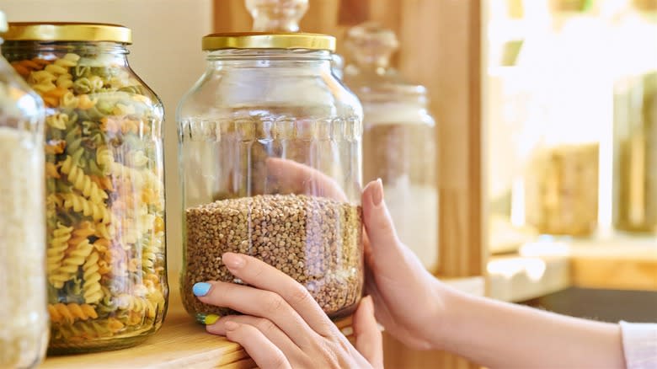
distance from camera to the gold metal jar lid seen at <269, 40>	99.6 centimetres
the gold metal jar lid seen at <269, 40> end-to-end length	9.7 centimetres
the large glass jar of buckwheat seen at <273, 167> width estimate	13.4 centimetres
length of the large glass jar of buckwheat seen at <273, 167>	22.0 centimetres
